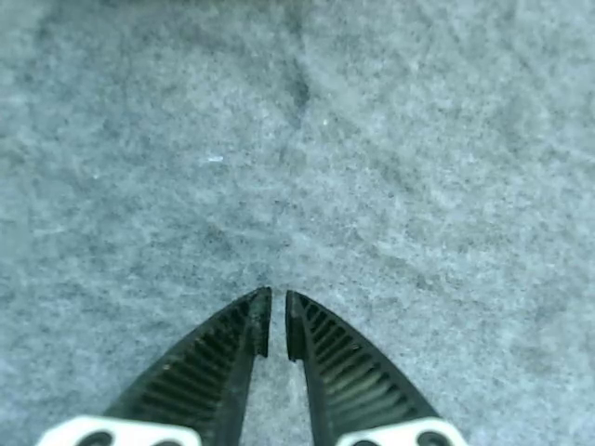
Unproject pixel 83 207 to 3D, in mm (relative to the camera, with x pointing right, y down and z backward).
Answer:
(-69, -5, -129)

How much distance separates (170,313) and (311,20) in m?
0.11

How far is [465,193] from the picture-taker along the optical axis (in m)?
0.14

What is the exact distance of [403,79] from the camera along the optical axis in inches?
5.63

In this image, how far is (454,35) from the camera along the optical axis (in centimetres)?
14.7

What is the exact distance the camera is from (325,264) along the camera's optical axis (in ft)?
0.44

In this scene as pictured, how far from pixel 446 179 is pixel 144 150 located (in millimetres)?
99

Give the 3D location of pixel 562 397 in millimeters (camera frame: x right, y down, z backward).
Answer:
(83, 57, -138)

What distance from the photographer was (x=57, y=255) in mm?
127

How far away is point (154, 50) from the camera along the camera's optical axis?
0.449ft

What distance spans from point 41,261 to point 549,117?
17.2 cm

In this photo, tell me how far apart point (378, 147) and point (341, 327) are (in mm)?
63

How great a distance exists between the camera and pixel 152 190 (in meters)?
0.13

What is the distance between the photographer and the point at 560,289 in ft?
0.46

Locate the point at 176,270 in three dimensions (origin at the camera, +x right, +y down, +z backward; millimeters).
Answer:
(-41, 15, -130)

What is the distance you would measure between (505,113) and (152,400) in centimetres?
13.7

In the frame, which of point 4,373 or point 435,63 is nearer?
point 4,373

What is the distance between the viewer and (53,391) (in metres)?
0.12
